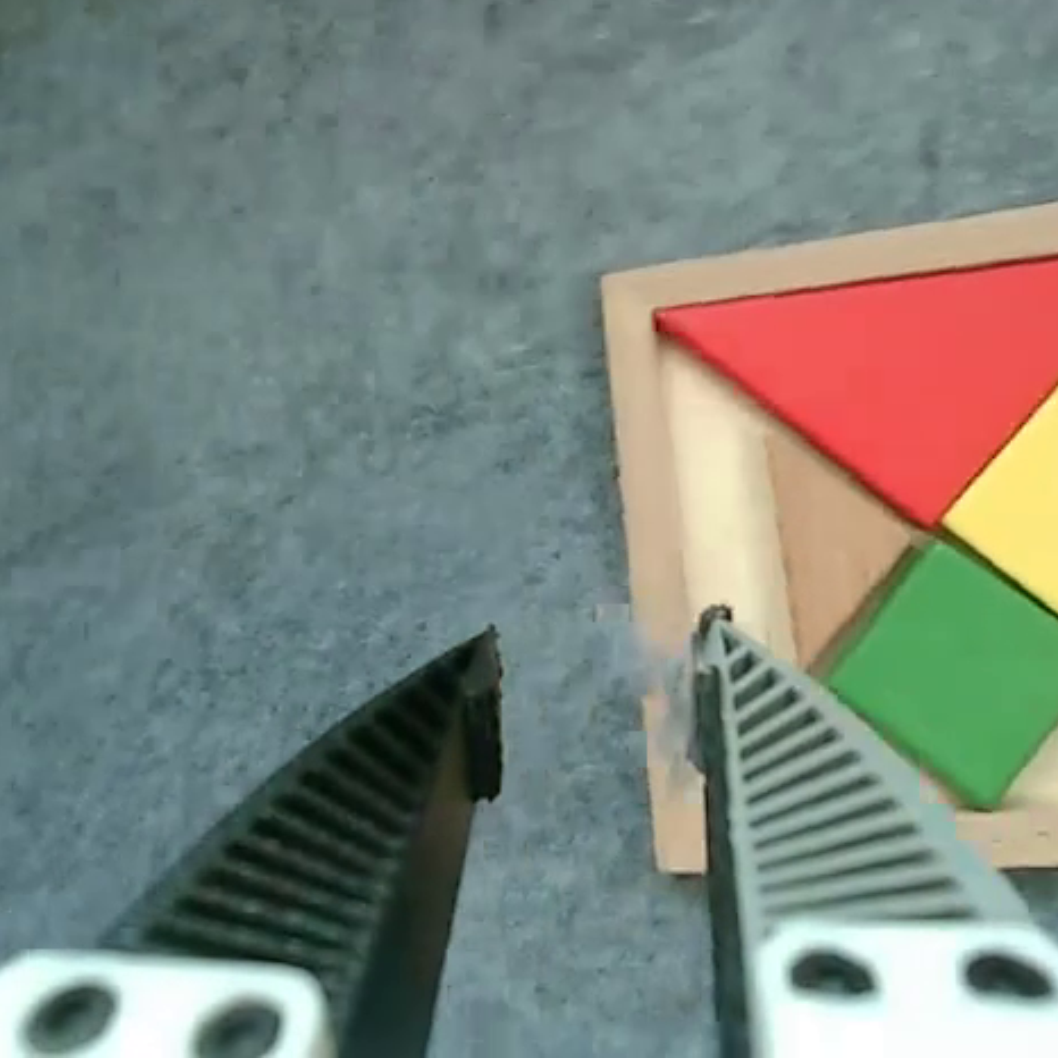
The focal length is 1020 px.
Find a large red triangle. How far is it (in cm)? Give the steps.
Location: (911, 378)
Edges: (913, 278), (944, 510)
Apparent size = sqrt((944 - 913)**2 + (510 - 278)**2) = 234 px
Physical size ~ 4.4 cm
Depth = focal length * physical size / apparent size = 1020 * 4.4 / 234 = 19.2 cm
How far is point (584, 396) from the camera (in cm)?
21.7
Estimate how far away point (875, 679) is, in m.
0.18
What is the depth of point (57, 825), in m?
0.23
